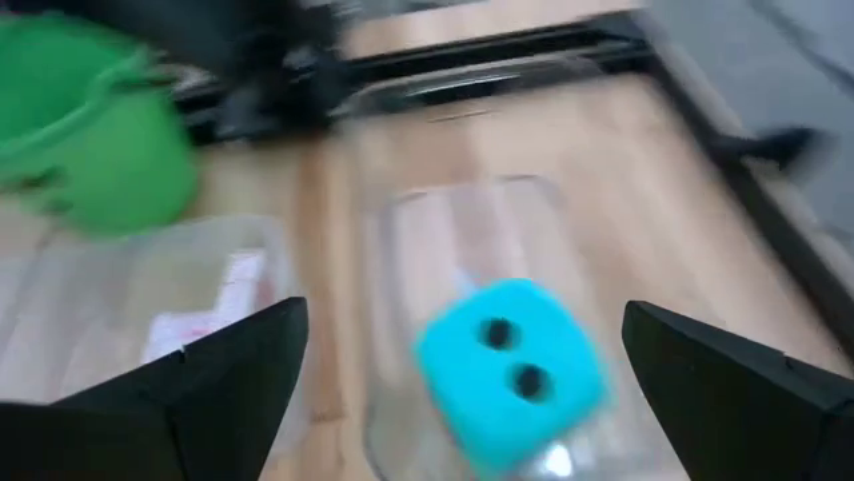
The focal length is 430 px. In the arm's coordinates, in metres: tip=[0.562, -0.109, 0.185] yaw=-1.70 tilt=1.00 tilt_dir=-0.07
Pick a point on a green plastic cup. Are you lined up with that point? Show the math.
Green plastic cup: at (96, 148)
Going straight down, the gripper lands at: (470, 423)
Gap right in the image ≈ -0.240 m
Gap up in the image ≈ 0.171 m
Image right, in the arm's axes = (cos(yaw), sin(yaw)) = (cos(-1.70), sin(-1.70)) = (-0.129, -0.992)
Image up, in the arm's axes = (-sin(yaw), cos(yaw)) = (0.992, -0.129)
Move = gap right × image right + gap up × image up = -0.240 × (-0.129, -0.992) + 0.171 × (0.992, -0.129) = (0.201, 0.216) m
New position = tip + move = (0.562, -0.109) + (0.201, 0.216) = (0.763, 0.107) m
Length of the move = √(0.201² + 0.216²) = 0.295 m
Lined up (within 0.02 m)? 0.295 ≥ 0.02, so no
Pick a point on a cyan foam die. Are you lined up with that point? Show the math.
Cyan foam die: at (505, 354)
Going straight down, the gripper lands at: (470, 423)
Gap right in the image ≈ 0.019 m
Gap up in the image ≈ 0.032 m
Image right, in the arm's axes = (cos(yaw), sin(yaw)) = (cos(-1.70), sin(-1.70)) = (-0.129, -0.992)
Image up, in the arm's axes = (-sin(yaw), cos(yaw)) = (0.992, -0.129)
Move = gap right × image right + gap up × image up = 0.019 × (-0.129, -0.992) + 0.032 × (0.992, -0.129) = (0.029, -0.023) m
New position = tip + move = (0.562, -0.109) + (0.029, -0.023) = (0.591, -0.132) m
Length of the move = √(0.029² + (-0.023)²) = 0.037 m
Lined up (within 0.02 m)? 0.037 ≥ 0.02, so no
